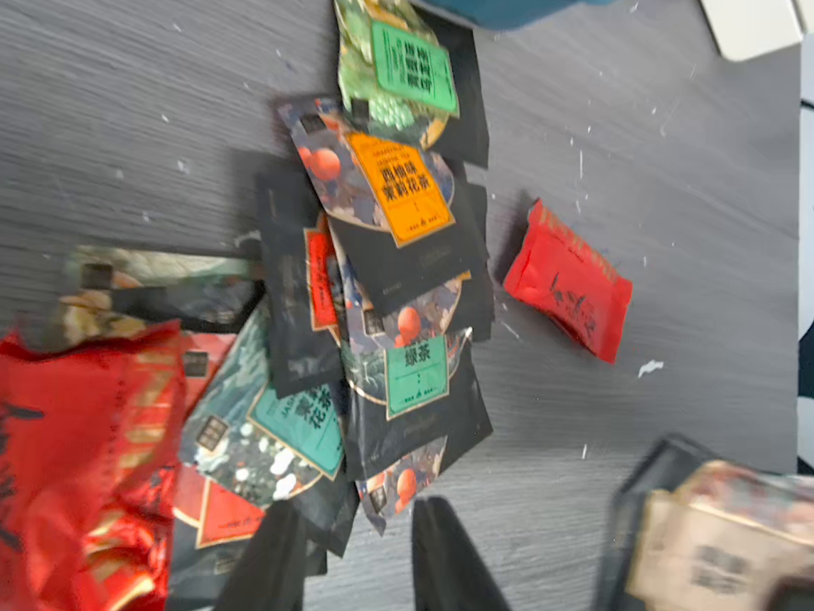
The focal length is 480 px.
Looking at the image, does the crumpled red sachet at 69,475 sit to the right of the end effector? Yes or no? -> No
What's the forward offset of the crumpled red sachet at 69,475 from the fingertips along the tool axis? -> Roughly 23 millimetres
